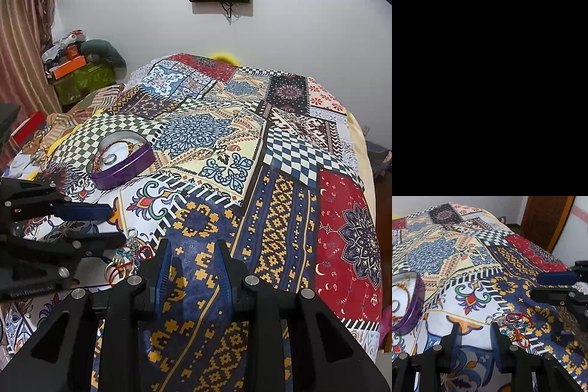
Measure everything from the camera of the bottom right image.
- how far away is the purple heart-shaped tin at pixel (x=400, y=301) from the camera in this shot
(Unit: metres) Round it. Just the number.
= 0.14
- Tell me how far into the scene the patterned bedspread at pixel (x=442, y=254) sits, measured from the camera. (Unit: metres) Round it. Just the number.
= 0.22
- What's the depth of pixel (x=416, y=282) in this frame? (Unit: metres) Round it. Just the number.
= 0.15
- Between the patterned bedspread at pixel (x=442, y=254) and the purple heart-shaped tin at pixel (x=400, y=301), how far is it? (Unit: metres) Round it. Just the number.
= 0.13
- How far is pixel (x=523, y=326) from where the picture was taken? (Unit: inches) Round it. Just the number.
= 5
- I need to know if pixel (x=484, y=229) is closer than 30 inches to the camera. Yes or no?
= yes
